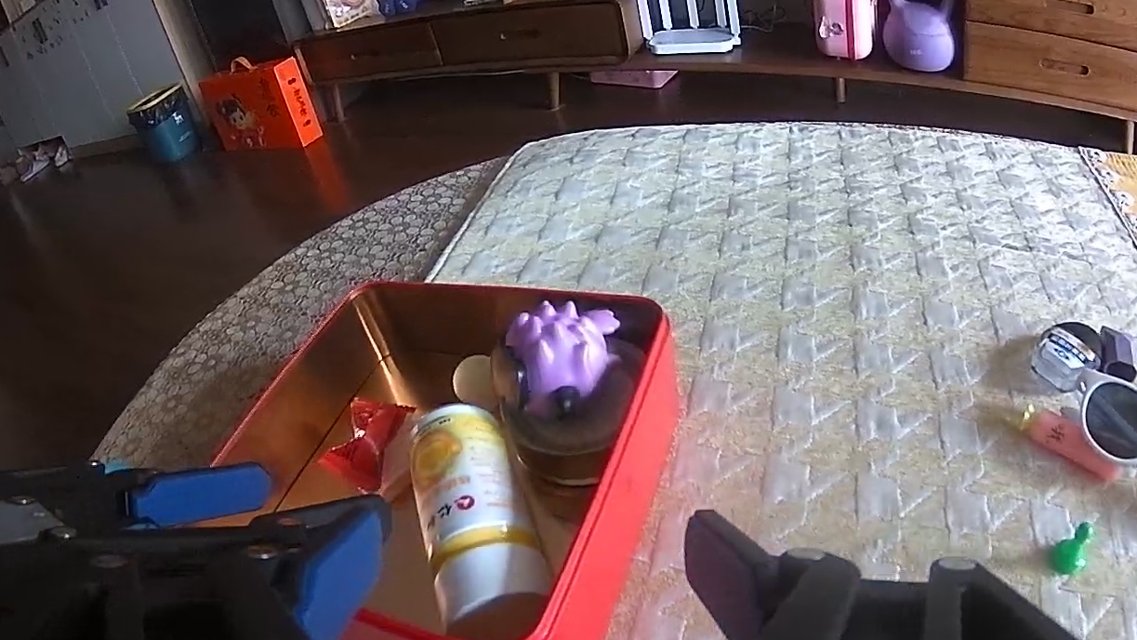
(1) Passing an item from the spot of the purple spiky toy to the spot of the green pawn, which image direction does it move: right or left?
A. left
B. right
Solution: B. right
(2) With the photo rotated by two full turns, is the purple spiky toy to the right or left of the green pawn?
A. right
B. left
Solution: B. left
